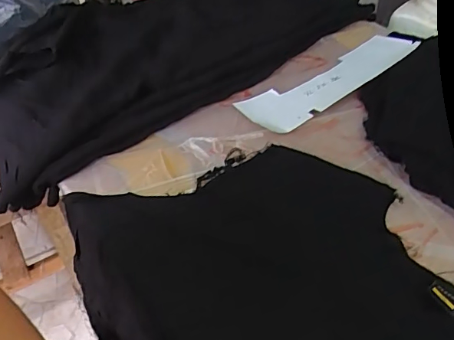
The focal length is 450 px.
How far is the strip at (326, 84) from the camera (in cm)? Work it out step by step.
Opposite edges: (252, 122), (419, 41)
Real size ~ 22.3 cm
Size in the image = sqrt((419 - 252)**2 + (122 - 41)**2) = 186 px
Distance = focal length * real size / size in the image = 450 * 22.3 / 186 = 54.0 cm
